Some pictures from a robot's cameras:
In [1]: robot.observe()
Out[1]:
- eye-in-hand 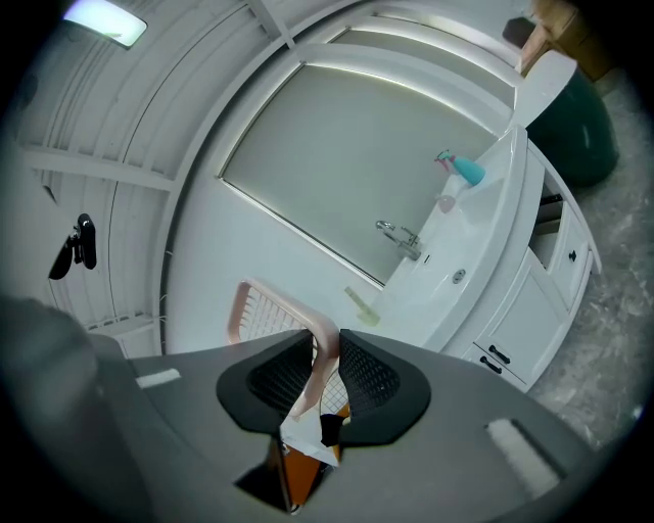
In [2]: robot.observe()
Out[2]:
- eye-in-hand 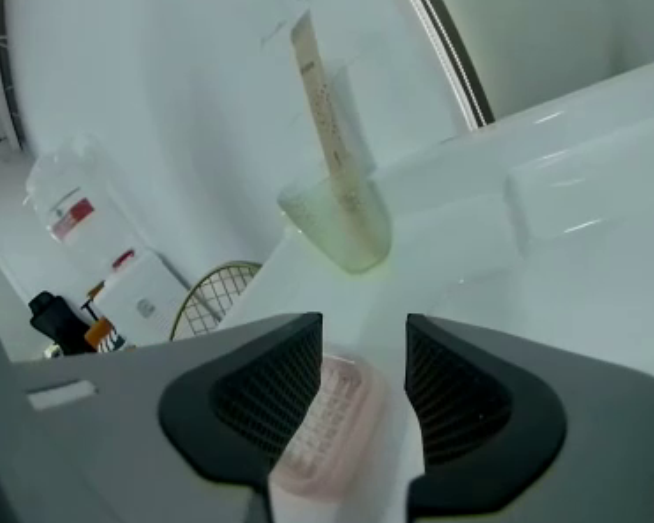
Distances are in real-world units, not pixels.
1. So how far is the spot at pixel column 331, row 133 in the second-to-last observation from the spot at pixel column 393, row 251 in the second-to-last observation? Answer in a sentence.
A straight line from the spot at pixel column 331, row 133 in the second-to-last observation to the spot at pixel column 393, row 251 in the second-to-last observation would be 94.0 centimeters long.
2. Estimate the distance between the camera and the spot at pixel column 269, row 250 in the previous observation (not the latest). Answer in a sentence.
The distance from the camera to the spot at pixel column 269, row 250 in the previous observation (not the latest) is 94.3 centimeters.
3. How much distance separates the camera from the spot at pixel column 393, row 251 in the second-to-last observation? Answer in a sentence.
The scene depth at the spot at pixel column 393, row 251 in the second-to-last observation is 88.8 centimeters.
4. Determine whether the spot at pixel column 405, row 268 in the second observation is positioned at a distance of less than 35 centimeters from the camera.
yes
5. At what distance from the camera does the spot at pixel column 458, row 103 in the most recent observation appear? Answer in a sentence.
The spot at pixel column 458, row 103 in the most recent observation appears at a camera distance of 21.4 centimeters.
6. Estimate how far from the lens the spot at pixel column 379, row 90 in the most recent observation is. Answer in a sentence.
In camera coordinates, the spot at pixel column 379, row 90 in the most recent observation has a depth of 22.4 centimeters.
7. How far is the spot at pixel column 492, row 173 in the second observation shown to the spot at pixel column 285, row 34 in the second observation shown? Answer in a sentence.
The vector from the spot at pixel column 492, row 173 in the second observation shown to the spot at pixel column 285, row 34 in the second observation shown has a length of 26.1 centimeters.
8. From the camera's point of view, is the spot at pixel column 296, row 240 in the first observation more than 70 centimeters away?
yes
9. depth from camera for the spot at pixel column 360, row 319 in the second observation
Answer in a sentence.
The range from the camera to the spot at pixel column 360, row 319 in the second observation is 22.2 centimeters.
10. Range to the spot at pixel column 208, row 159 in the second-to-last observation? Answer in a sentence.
In camera coordinates, the spot at pixel column 208, row 159 in the second-to-last observation has a depth of 107.5 centimeters.
